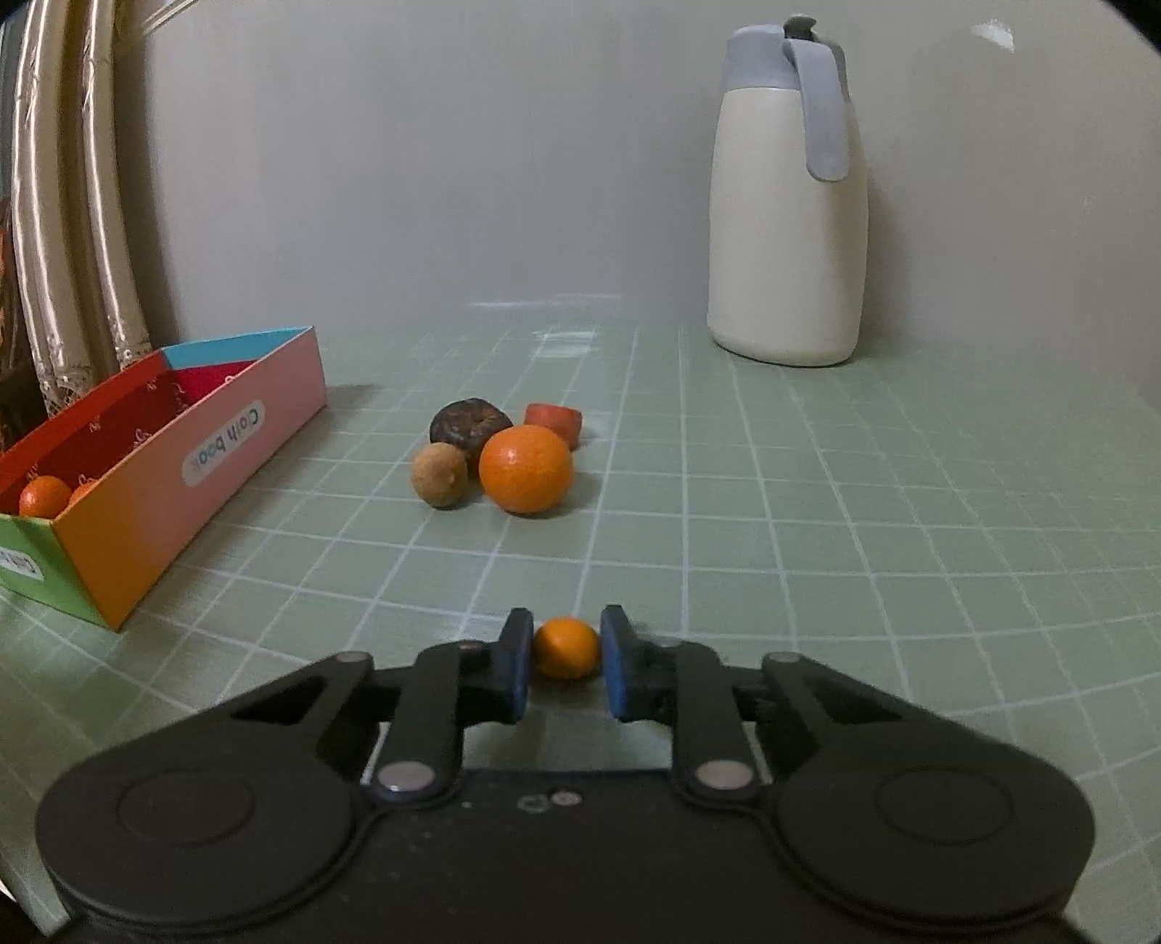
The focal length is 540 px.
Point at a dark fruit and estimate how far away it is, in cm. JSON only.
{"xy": [469, 425], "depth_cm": 25.4}
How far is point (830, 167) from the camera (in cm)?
25.1
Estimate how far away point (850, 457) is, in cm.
25.9
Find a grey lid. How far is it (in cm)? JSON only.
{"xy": [760, 63], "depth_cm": 26.9}
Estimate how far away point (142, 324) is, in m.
0.57
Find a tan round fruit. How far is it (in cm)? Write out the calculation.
Pixel: (437, 475)
Opposite edges: (439, 442), (439, 509)
Span in the image = 509 − 442 = 67 px
Real span ≈ 2.9 cm
Depth = focal length × real span ÷ span in the image = 540 × 2.9 ÷ 67 = 23.4 cm
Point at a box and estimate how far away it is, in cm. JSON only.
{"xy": [138, 510], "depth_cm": 18.3}
